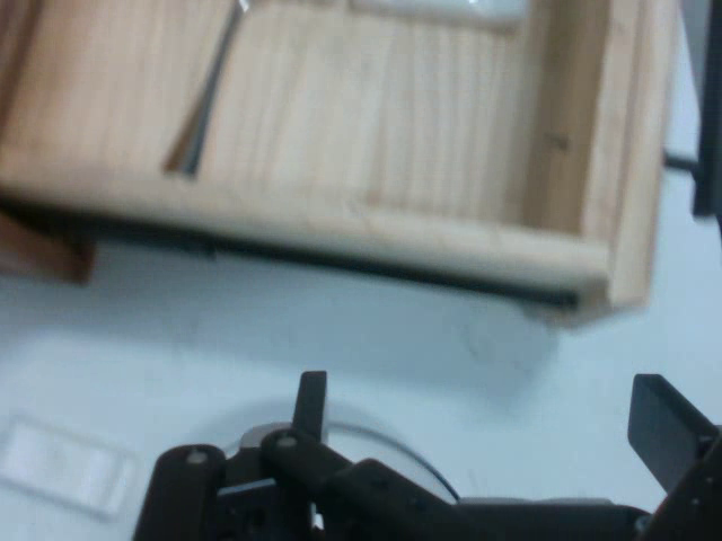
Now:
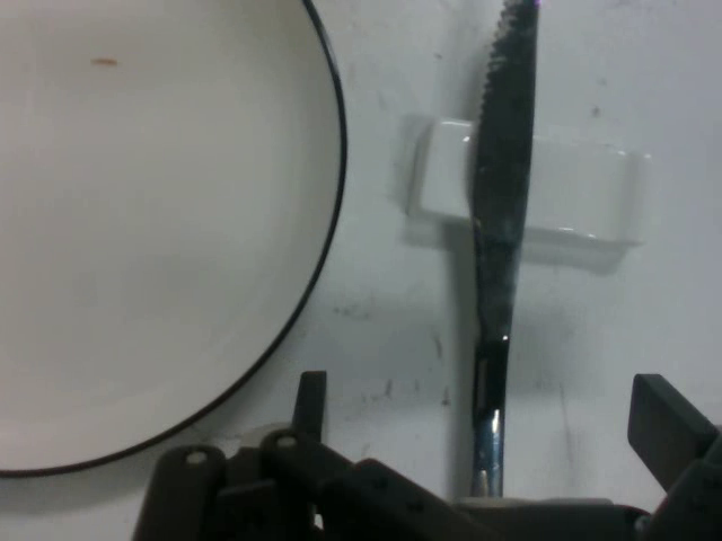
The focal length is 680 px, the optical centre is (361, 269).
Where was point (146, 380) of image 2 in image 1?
out of view
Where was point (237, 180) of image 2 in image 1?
out of view
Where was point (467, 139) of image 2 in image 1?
out of view
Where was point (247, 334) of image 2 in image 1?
out of view
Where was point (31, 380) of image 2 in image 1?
out of view
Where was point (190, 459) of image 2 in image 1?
on the gripper
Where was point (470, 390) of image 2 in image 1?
out of view
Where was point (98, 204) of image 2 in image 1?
out of view
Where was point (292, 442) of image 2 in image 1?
on the gripper
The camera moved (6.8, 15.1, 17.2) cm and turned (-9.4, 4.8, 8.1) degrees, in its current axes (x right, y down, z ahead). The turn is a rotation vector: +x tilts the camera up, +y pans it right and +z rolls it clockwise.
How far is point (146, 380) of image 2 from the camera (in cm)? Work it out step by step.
Match in image 1: out of view, so can't triangulate
Depth by eye ≈ 20.4 cm
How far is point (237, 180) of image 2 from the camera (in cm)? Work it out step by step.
Match in image 1: out of view, so can't triangulate
Depth by eye ≈ 21.1 cm
